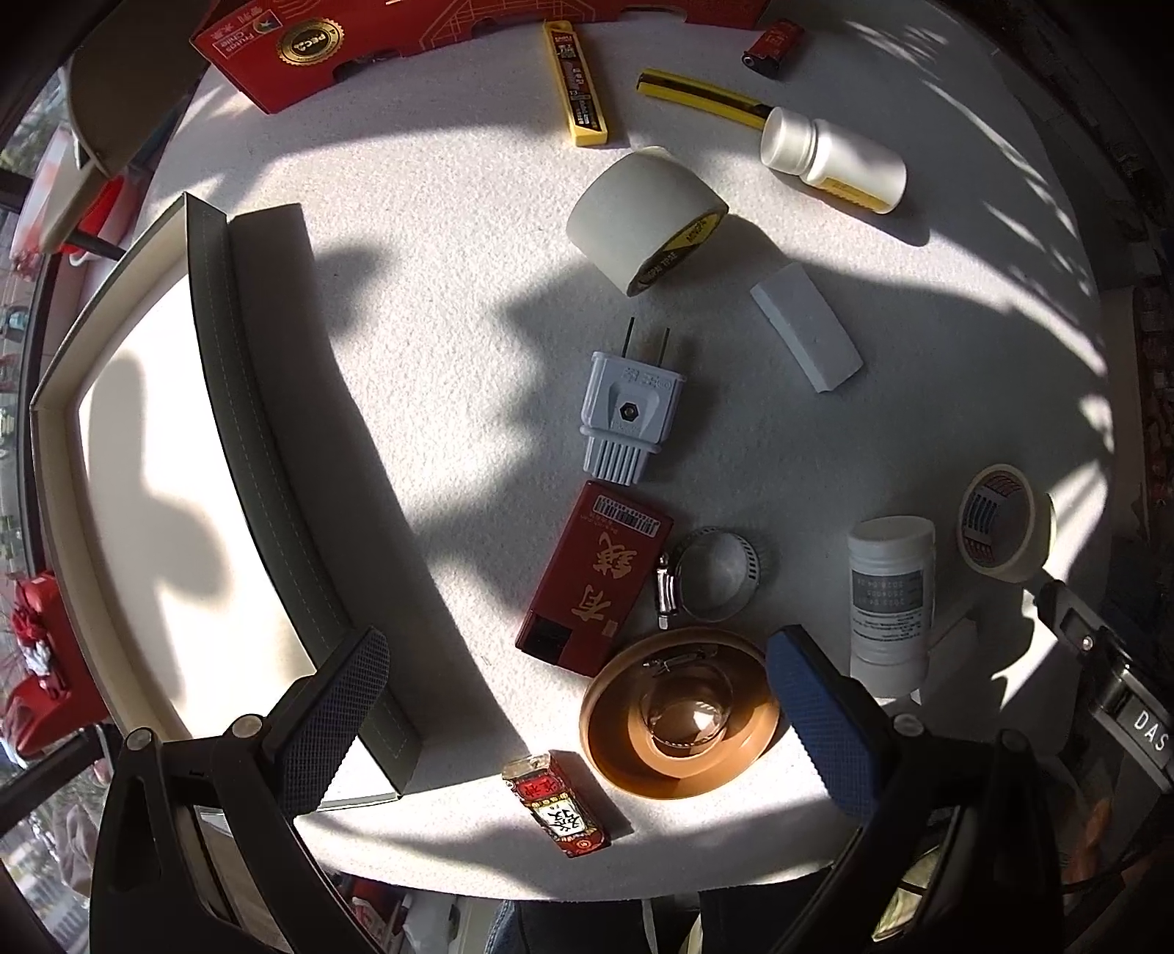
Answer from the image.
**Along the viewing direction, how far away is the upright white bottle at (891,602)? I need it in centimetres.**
14.2 centimetres

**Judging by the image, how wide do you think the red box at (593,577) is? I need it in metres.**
0.038 metres

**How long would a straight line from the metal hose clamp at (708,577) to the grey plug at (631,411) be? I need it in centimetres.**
7.5 centimetres

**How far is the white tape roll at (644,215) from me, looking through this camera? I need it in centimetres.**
11.5 centimetres

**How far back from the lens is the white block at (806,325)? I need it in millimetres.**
161 millimetres

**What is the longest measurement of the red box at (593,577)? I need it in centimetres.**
7.5 centimetres

